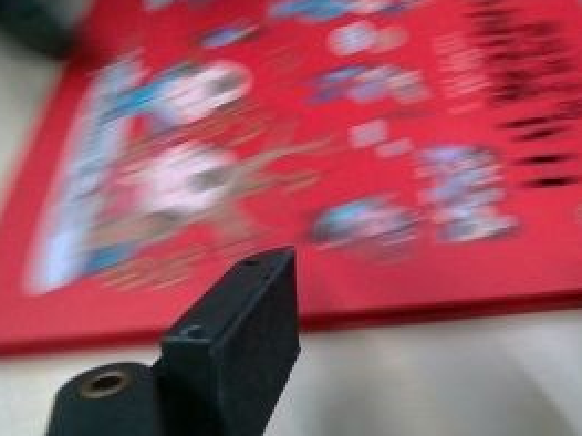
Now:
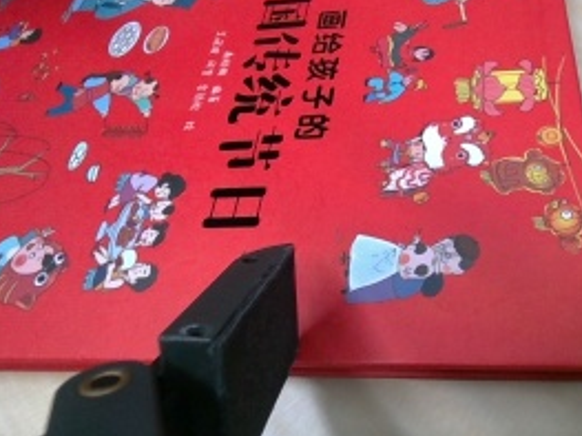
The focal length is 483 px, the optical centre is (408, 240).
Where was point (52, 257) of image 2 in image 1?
hidden
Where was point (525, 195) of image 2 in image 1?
out of view
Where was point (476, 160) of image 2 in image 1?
out of view
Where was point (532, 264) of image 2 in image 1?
out of view
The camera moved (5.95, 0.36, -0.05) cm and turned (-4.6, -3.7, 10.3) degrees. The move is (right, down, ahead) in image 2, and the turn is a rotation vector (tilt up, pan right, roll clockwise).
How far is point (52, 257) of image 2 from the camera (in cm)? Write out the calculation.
Match in image 1: hidden, so can't triangulate
Depth by eye ≈ 11.0 cm
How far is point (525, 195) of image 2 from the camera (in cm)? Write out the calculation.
Match in image 1: out of view, so can't triangulate
Depth by eye ≈ 10.6 cm
